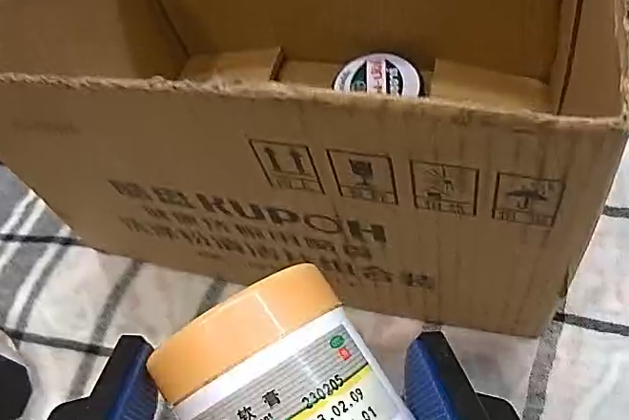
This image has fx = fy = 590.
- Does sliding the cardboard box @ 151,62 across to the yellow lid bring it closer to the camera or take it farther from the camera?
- closer
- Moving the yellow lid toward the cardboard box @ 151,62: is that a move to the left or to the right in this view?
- left
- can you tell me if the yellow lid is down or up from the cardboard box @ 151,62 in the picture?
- down
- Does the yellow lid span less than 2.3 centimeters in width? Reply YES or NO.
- YES
